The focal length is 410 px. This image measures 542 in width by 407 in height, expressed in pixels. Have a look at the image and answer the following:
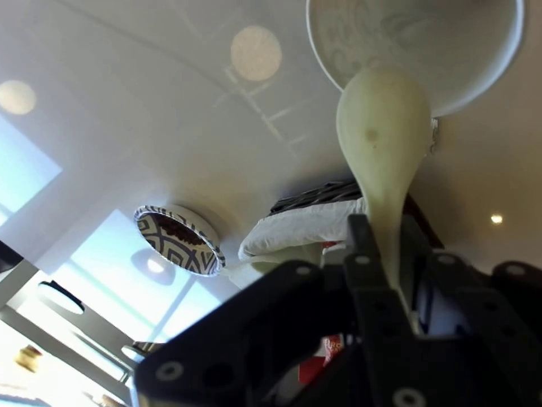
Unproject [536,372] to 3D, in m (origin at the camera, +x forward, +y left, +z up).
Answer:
(0.071, -0.048, -0.030)

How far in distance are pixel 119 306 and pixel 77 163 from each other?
0.589m

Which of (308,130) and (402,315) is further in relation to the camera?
(308,130)

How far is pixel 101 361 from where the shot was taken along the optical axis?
3.431 m

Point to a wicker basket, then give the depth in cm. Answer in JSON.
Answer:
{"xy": [318, 195], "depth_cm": 40.3}

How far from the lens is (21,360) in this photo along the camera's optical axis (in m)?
3.614

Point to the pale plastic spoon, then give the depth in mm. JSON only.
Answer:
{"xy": [386, 124], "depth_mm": 154}

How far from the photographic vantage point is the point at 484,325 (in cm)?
8.7

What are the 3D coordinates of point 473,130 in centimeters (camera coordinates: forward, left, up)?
(30.9, -15.6, 5.6)

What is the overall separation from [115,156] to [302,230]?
326 millimetres

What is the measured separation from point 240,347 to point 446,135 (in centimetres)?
28.7

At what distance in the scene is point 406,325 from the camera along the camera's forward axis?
0.290ft

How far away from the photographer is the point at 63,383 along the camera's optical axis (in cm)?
389.3

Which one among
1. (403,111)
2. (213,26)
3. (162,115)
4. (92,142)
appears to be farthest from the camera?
(92,142)

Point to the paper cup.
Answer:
[465, 63]

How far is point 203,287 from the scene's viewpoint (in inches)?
30.53

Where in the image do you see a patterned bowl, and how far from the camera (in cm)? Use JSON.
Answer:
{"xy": [183, 255], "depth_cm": 65.9}

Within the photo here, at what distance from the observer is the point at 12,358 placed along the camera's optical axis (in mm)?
3519

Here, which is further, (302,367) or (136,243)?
(136,243)

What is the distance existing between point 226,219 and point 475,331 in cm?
48.6

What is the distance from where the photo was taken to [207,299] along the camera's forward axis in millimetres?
818
